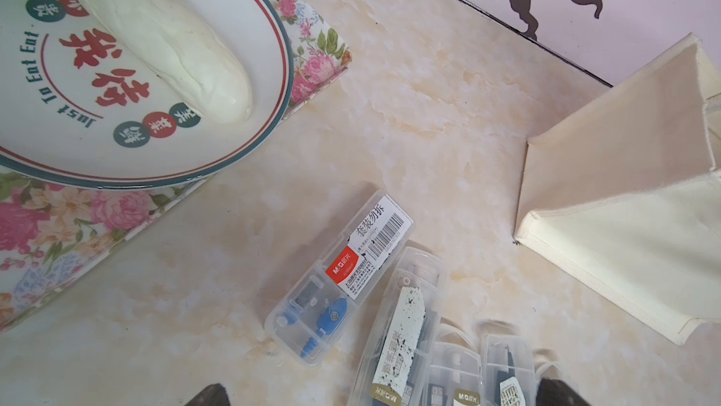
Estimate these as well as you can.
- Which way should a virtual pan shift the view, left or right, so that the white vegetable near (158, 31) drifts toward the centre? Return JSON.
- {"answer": "left"}
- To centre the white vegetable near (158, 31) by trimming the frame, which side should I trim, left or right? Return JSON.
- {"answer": "right"}
